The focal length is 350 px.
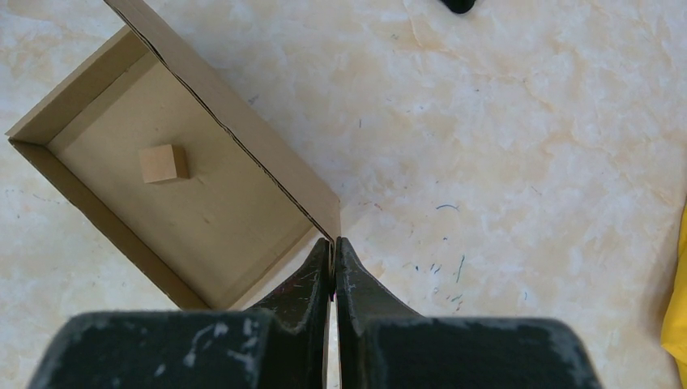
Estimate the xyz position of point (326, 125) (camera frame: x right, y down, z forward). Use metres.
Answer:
(-0.015, -0.060, 0.295)

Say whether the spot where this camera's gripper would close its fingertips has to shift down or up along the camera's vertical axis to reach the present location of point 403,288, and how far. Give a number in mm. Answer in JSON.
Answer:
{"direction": "down", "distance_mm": 58}

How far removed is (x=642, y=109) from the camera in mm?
329

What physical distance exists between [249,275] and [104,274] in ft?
0.37

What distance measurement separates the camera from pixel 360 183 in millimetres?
296

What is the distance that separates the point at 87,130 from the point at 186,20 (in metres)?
0.12

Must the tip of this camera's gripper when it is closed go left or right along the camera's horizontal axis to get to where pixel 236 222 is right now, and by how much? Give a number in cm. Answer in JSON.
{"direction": "left", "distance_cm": 8.2}

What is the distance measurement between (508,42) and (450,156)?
0.12 meters

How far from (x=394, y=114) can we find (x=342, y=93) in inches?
1.91

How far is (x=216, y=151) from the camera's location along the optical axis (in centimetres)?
27.9

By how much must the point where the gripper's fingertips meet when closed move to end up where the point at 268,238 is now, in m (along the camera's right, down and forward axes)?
(-0.057, 0.013, 0.133)

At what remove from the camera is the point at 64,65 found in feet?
0.90

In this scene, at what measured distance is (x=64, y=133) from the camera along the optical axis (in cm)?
26.9

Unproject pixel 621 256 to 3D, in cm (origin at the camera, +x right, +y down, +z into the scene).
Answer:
(25.8, 5.5, 32.1)

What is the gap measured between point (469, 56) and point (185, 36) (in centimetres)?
24.4

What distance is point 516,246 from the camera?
310 millimetres

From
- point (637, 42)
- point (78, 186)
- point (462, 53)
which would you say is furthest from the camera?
point (637, 42)

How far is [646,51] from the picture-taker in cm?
33.1

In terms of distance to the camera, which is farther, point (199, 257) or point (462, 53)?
point (462, 53)

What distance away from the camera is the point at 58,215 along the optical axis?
269 mm

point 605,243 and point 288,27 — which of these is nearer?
point 288,27

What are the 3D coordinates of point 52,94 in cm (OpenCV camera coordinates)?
(-20.6, -7.2, 24.4)

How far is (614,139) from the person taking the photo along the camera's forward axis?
32.5 cm

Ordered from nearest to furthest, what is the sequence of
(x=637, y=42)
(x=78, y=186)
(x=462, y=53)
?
(x=78, y=186)
(x=462, y=53)
(x=637, y=42)

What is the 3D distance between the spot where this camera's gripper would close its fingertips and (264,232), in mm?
146

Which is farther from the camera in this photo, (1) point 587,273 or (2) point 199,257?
(1) point 587,273

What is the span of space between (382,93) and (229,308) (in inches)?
8.58
